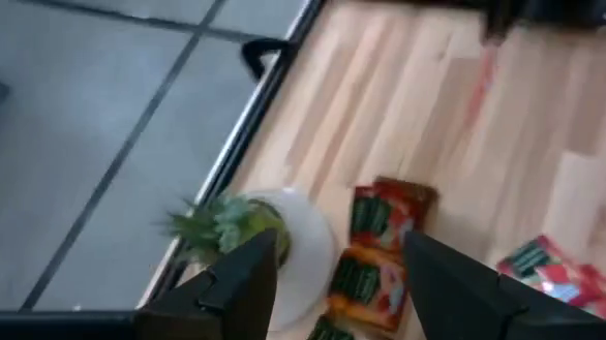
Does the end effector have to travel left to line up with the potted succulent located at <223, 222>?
Yes
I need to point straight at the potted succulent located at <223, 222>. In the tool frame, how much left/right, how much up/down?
Left: 4.2 inches, down: 3.8 inches
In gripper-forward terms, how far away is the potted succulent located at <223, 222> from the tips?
8.5 inches
